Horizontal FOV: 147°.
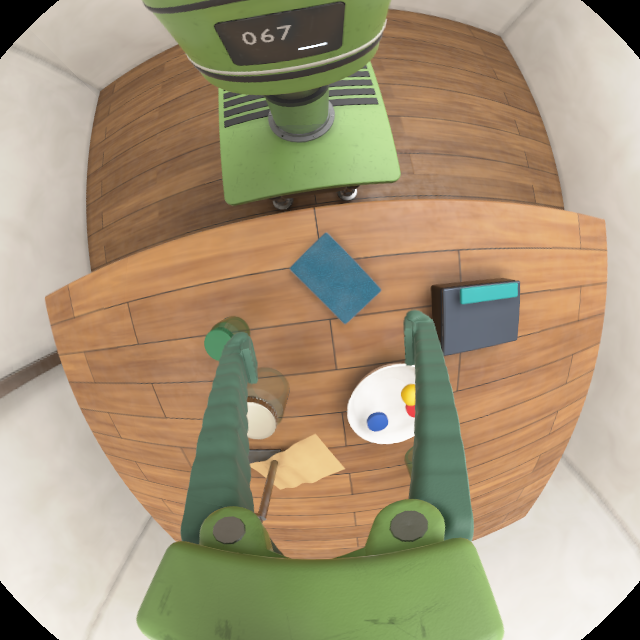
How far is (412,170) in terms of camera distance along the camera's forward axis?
41.17 inches

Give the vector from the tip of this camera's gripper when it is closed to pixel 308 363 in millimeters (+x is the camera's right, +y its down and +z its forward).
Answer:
(-30, 62, 232)

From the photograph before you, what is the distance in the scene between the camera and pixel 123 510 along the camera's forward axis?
988 mm

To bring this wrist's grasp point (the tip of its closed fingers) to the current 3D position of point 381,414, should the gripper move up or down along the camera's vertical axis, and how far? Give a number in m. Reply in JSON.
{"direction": "down", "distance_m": 0.150}

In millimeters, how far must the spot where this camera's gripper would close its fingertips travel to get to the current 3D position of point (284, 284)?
224

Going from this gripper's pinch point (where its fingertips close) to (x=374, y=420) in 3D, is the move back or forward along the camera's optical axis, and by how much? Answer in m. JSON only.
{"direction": "forward", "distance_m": 0.182}

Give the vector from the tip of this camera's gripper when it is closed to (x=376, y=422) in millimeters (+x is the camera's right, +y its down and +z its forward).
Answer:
(94, 165, 184)

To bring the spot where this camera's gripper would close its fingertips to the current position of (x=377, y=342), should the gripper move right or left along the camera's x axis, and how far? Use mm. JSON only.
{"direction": "right", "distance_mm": 98}

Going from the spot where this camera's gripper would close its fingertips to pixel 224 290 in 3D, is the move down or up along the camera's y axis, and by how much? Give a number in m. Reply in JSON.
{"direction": "up", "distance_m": 0.075}

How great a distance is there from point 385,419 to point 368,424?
32 mm

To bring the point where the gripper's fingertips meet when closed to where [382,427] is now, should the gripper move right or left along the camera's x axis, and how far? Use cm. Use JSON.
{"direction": "right", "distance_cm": 10.7}

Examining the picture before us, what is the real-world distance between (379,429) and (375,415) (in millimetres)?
33

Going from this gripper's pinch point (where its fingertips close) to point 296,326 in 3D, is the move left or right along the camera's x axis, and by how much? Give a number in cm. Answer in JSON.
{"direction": "left", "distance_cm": 5.0}

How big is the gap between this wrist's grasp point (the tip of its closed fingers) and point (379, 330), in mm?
236

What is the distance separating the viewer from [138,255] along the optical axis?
0.418m

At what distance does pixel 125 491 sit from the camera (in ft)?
3.581

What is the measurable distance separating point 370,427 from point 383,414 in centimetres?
3.4

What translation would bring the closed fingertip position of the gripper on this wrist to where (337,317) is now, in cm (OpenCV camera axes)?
(2.3, -2.5, 20.9)

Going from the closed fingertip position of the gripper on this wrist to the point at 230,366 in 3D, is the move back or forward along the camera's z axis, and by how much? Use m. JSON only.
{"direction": "back", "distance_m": 0.067}

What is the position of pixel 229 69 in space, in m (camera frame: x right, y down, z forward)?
(-0.126, -0.350, 0.204)
